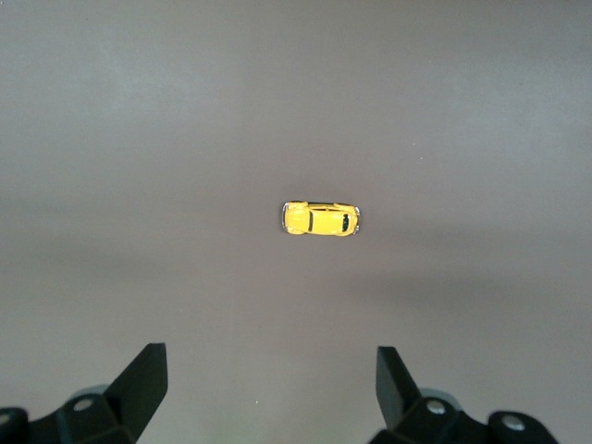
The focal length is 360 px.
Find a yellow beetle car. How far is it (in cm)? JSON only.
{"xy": [302, 217], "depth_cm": 50.9}
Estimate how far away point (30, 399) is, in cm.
60.7
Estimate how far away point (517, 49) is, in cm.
48.7
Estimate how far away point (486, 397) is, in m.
0.599
